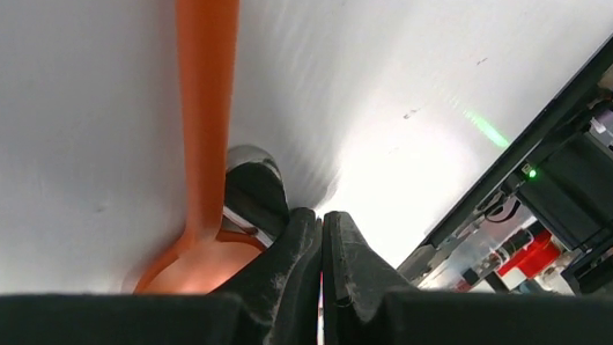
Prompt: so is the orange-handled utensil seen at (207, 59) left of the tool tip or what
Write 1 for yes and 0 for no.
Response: 1

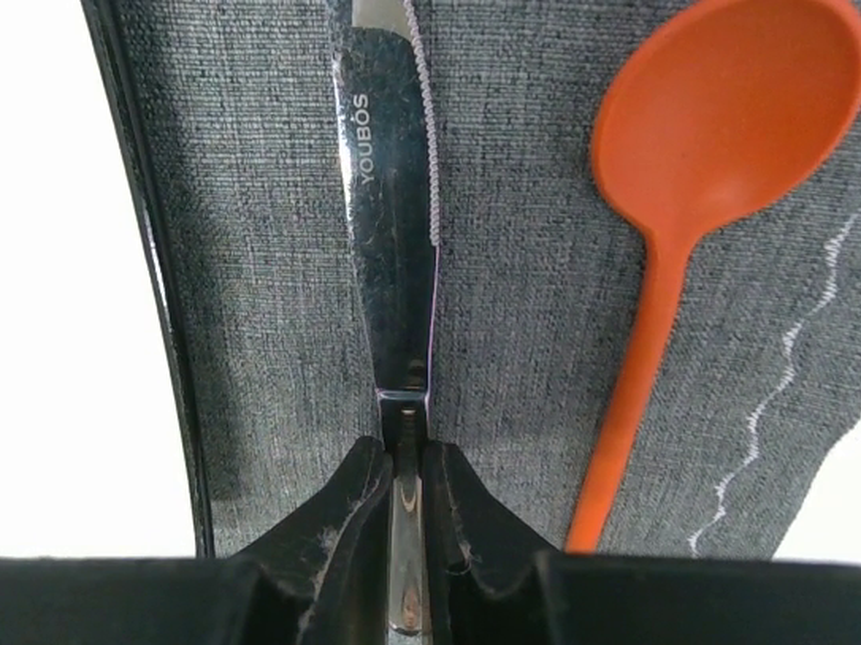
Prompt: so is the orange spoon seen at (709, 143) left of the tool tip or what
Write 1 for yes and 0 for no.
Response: 0

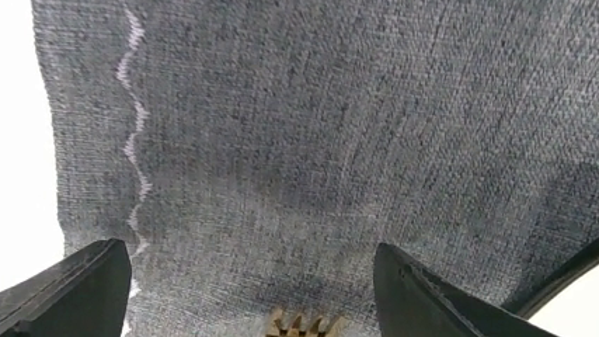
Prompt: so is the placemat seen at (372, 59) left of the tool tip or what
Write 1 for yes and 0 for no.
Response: 0

